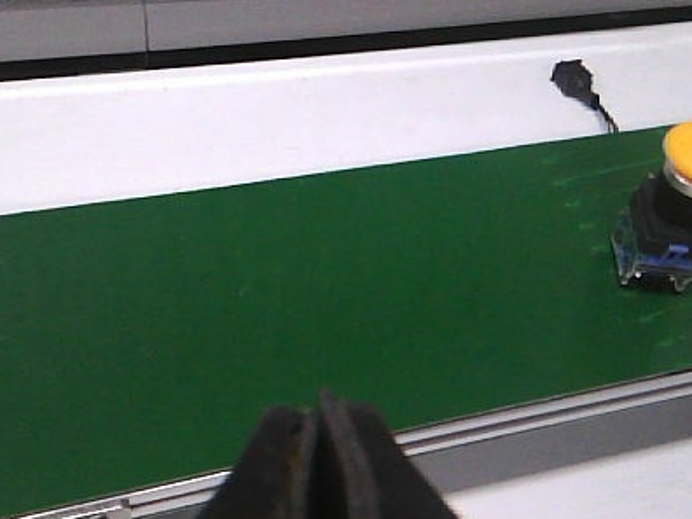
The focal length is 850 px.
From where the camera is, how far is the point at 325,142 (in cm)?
54.9

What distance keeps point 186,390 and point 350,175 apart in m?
0.15

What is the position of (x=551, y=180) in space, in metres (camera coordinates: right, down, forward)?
(0.105, -0.040, 0.444)

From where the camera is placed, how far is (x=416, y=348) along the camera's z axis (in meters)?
0.37

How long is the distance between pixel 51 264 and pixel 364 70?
29.8 cm

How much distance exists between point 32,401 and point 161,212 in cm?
11.1

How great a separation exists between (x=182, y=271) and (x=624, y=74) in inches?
15.50

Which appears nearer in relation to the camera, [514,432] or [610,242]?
[514,432]

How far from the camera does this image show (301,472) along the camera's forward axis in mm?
94

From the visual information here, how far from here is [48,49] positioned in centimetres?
54.9

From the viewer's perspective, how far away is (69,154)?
0.52 metres

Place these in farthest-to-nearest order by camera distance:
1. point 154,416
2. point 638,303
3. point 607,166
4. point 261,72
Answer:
point 261,72
point 607,166
point 638,303
point 154,416

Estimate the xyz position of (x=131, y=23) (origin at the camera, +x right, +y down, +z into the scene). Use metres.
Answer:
(-0.138, -0.152, 0.549)

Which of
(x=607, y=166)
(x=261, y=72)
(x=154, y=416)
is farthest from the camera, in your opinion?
(x=261, y=72)

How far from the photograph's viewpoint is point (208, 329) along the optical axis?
14.30 inches

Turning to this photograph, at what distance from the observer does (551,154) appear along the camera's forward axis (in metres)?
0.46

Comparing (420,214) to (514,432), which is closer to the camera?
(514,432)

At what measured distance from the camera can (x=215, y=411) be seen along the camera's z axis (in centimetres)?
33.9

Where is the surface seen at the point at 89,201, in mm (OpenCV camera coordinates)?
(-149, -34, 494)

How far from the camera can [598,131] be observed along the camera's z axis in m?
0.58

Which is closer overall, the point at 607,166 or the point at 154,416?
the point at 154,416

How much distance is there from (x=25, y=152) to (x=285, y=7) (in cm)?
19.4

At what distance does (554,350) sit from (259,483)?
0.988 feet
